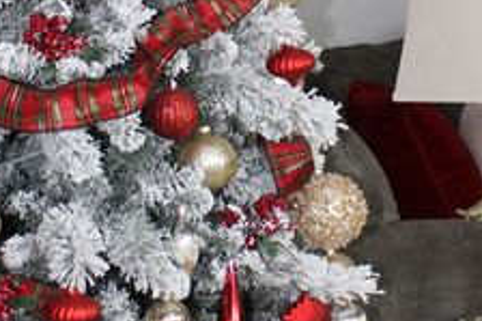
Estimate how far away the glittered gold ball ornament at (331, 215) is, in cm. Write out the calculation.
Opposite edges: (330, 171), (330, 259)
True size ≈ 13.3 cm
Apparent size = 259 - 171 = 88 px
Focal length ≈ 1560 px
Distance = focal length × true size / apparent size = 1560 × 13.3 / 88 = 235.8 cm
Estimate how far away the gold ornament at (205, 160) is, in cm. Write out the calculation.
Opposite edges: (190, 137), (233, 179)
True size ≈ 8.3 cm
Apparent size = √((233 - 190)² + (179 - 137)²) = 60 px
Distance = focal length × true size / apparent size = 1560 × 8.3 / 60 = 215.8 cm
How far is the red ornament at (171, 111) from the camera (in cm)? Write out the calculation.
Opposite edges: (142, 115), (200, 115)
True size ≈ 7.9 cm
Apparent size = 200 - 142 = 58 px
Distance = focal length × true size / apparent size = 1560 × 7.9 / 58 = 212.5 cm
